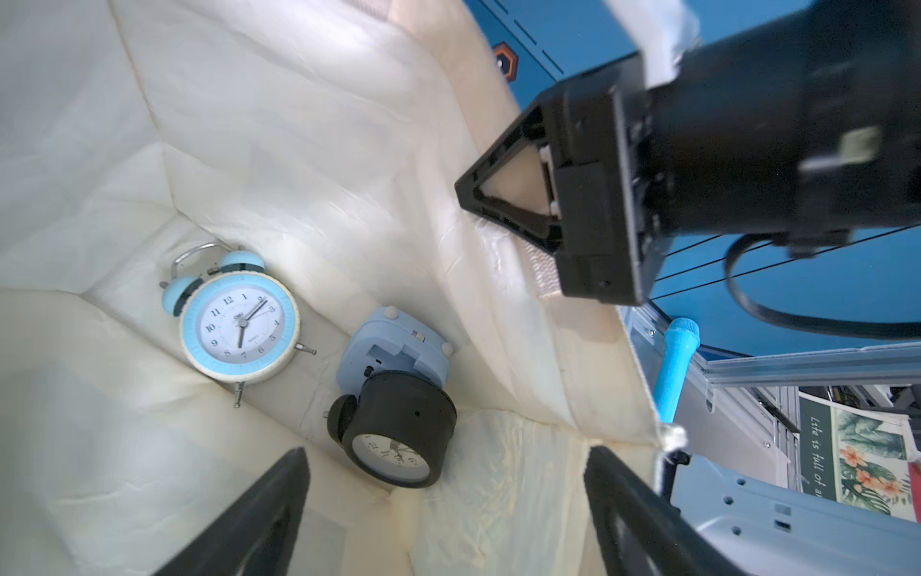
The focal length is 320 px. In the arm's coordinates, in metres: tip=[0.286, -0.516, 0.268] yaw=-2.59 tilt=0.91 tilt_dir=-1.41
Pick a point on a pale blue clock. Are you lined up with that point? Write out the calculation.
Pale blue clock: pixel (394, 348)
Where the gripper would land if lowered straight down: (346, 430)
Error right in the picture ≈ 0.028 m
Error up in the picture ≈ 0.059 m
Picture right, in the arm's axes = (cos(yaw), sin(yaw)) = (cos(-2.59), sin(-2.59)) = (-0.852, -0.524)
Picture up, in the arm's axes = (-sin(yaw), cos(yaw)) = (0.524, -0.852)
Move = error right × picture right + error up × picture up = 0.028 × (-0.852, -0.524) + 0.059 × (0.524, -0.852) = (0.007, -0.065) m
New position = tip + move = (0.286, -0.516) + (0.007, -0.065) = (0.293, -0.581) m
Distance to move = √(0.007² + (-0.065)²) = 0.065 m
Lined up (within 0.02 m)? 0.065 ≥ 0.02, so no
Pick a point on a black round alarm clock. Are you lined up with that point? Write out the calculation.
Black round alarm clock: pixel (399, 439)
Where the gripper would land if lowered straight down: (346, 430)
Error right in the picture ≈ 0.031 m
Error up in the picture ≈ -0.005 m
Picture right, in the arm's axes = (cos(yaw), sin(yaw)) = (cos(-2.59), sin(-2.59)) = (-0.852, -0.524)
Picture up, in the arm's axes = (-sin(yaw), cos(yaw)) = (0.524, -0.852)
Move = error right × picture right + error up × picture up = 0.031 × (-0.852, -0.524) + (-0.005) × (0.524, -0.852) = (-0.029, -0.012) m
New position = tip + move = (0.286, -0.516) + (-0.029, -0.012) = (0.257, -0.528) m
Distance to move = √((-0.029)² + (-0.012)²) = 0.031 m
Lined up (within 0.02 m)? 0.031 ≥ 0.02, so no
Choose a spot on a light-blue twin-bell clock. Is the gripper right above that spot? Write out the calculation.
Light-blue twin-bell clock: pixel (239, 324)
Where the gripper would land if lowered straight down: (346, 430)
Error right in the picture ≈ -0.089 m
Error up in the picture ≈ 0.075 m
Picture right, in the arm's axes = (cos(yaw), sin(yaw)) = (cos(-2.59), sin(-2.59)) = (-0.852, -0.524)
Picture up, in the arm's axes = (-sin(yaw), cos(yaw)) = (0.524, -0.852)
Move = error right × picture right + error up × picture up = -0.089 × (-0.852, -0.524) + 0.075 × (0.524, -0.852) = (0.115, -0.017) m
New position = tip + move = (0.286, -0.516) + (0.115, -0.017) = (0.401, -0.533) m
Distance to move = √(0.115² + (-0.017)²) = 0.116 m
Lined up (within 0.02 m)? 0.116 ≥ 0.02, so no
